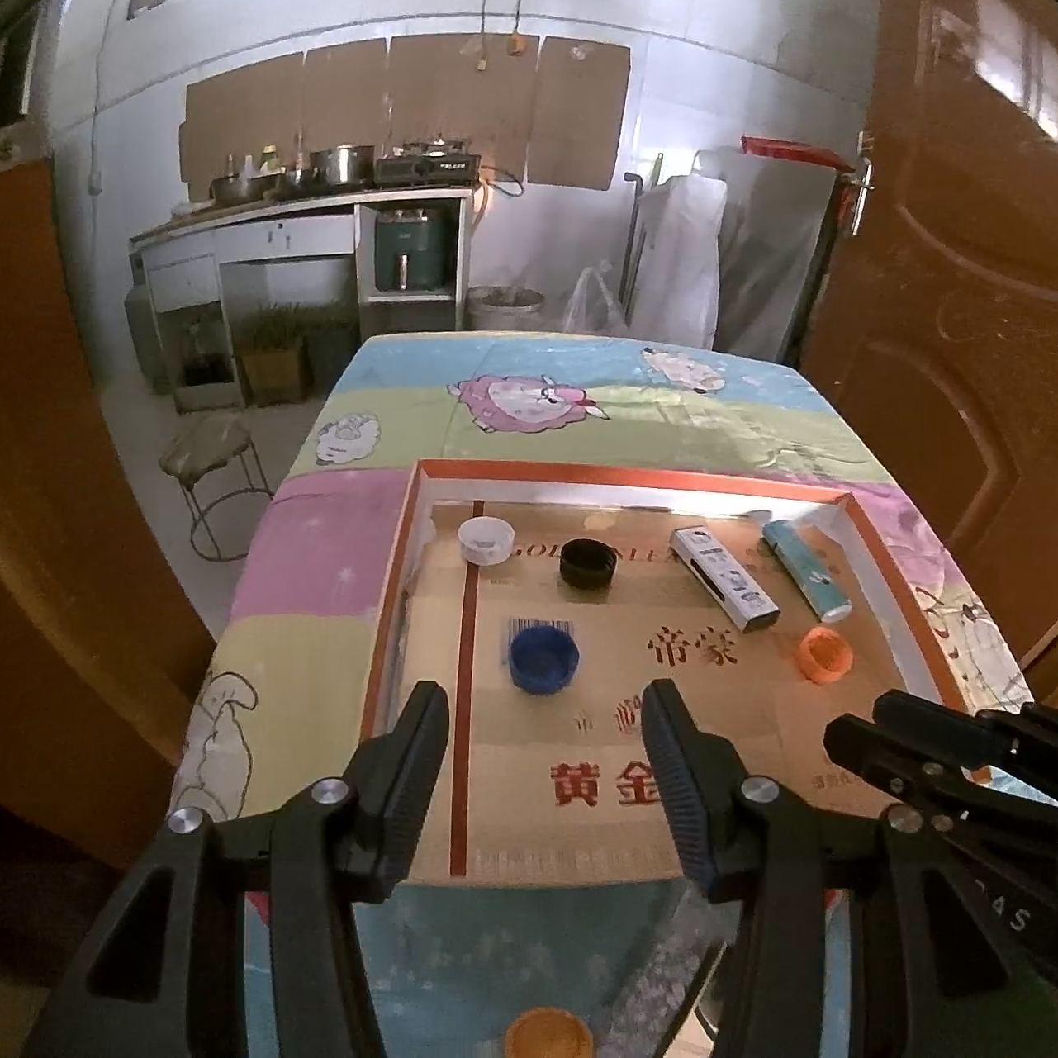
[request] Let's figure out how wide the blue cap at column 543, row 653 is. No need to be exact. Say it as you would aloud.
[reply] three centimetres
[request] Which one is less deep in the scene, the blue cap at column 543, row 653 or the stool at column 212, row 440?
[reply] the blue cap
